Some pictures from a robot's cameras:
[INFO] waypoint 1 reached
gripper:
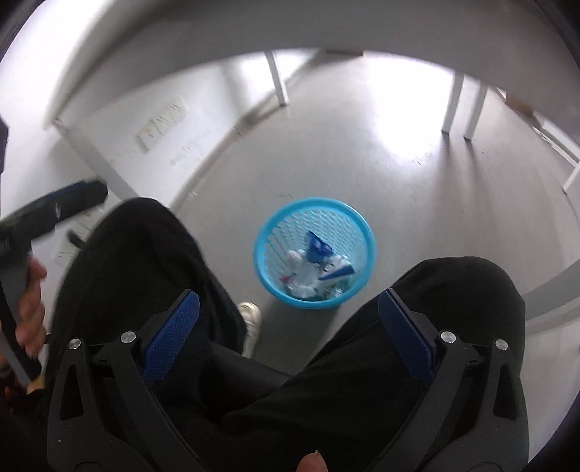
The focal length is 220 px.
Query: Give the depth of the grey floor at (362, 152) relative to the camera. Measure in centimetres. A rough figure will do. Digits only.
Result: 95
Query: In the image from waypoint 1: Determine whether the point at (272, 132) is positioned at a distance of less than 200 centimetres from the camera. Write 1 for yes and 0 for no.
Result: 1
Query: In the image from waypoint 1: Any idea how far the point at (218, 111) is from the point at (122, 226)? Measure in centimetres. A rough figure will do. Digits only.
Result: 96
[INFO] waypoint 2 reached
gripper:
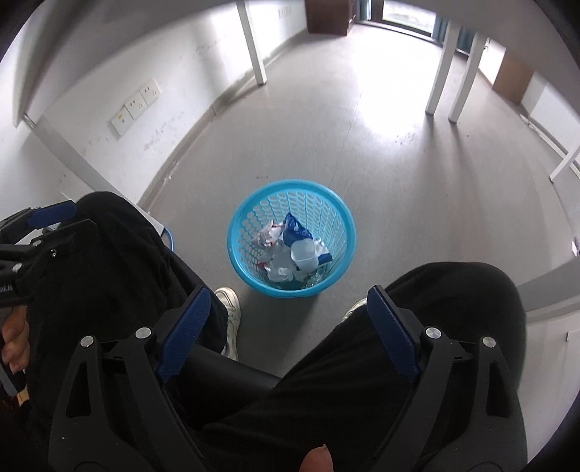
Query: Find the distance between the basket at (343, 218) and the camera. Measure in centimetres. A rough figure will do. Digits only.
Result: 47
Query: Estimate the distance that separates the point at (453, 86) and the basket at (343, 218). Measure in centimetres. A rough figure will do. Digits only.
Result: 167
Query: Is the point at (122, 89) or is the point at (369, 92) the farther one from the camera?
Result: point at (369, 92)
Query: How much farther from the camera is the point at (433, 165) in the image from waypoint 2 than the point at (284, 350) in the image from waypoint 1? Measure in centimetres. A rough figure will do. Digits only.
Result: 18
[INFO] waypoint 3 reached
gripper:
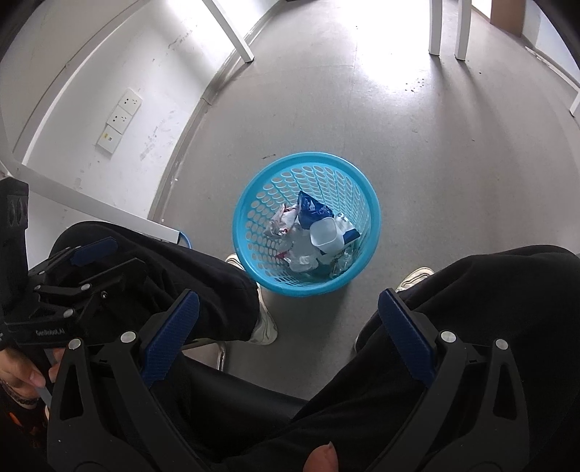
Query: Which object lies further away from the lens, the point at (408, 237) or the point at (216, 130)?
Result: point at (216, 130)
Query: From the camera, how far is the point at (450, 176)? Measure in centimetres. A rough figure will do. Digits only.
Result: 53
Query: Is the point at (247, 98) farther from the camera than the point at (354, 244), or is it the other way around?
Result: point at (247, 98)
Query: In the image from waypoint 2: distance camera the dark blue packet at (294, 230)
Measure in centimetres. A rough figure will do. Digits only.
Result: 57
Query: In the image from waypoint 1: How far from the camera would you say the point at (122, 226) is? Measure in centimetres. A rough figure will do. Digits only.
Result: 24
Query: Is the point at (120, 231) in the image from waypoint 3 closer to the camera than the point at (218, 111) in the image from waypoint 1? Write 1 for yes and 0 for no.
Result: 1
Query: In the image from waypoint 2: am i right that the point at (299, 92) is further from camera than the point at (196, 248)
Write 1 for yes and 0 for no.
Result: 1
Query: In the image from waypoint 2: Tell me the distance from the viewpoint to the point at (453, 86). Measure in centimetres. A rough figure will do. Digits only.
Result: 107
